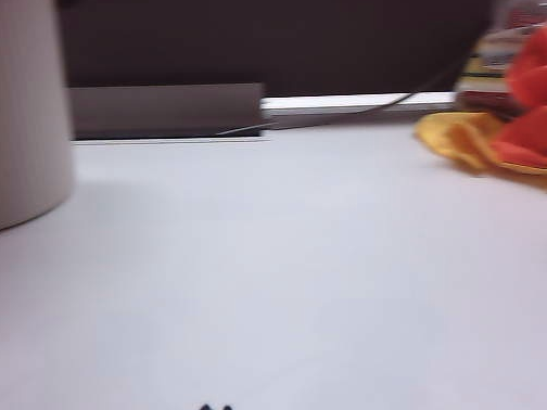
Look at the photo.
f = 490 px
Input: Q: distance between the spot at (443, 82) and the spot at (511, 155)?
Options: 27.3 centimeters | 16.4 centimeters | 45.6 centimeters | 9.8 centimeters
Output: 27.3 centimeters
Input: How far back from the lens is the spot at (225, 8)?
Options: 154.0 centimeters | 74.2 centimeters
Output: 74.2 centimeters
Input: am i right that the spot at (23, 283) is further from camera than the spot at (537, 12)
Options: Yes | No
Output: No
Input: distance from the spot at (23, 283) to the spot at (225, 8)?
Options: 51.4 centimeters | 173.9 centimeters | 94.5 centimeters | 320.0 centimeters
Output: 51.4 centimeters
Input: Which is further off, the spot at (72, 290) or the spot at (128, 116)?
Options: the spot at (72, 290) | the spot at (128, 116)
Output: the spot at (128, 116)
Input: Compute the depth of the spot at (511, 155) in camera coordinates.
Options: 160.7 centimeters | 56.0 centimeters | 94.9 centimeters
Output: 56.0 centimeters
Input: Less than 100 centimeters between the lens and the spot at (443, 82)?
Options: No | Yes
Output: Yes
